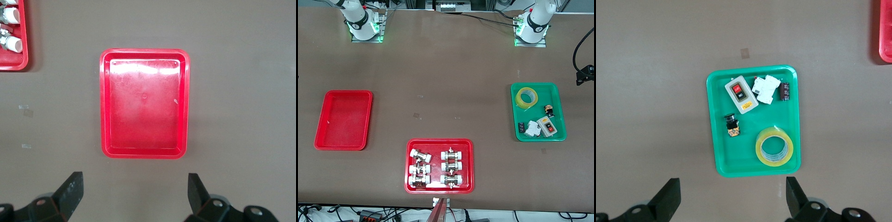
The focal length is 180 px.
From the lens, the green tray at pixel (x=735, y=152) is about 580 mm away.
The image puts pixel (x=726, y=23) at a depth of 518 mm.
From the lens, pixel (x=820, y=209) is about 100 mm away.
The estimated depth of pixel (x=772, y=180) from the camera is 593 mm.
